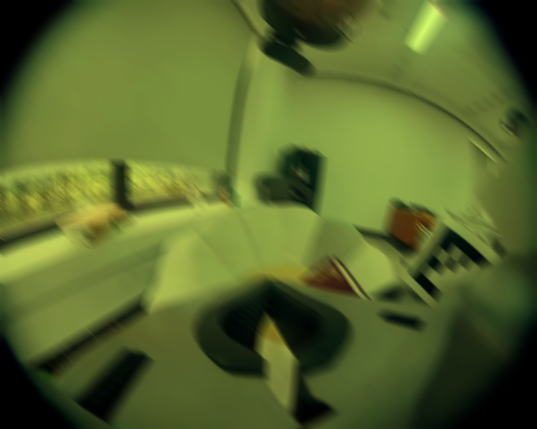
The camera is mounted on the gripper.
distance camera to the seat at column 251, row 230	0.63 m
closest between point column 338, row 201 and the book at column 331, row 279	The book at column 331, row 279
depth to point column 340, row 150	1.73 m
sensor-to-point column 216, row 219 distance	0.56 m
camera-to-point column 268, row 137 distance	1.25 m
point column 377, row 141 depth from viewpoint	1.49 m
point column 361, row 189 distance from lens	1.74 m
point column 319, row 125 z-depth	1.73 m
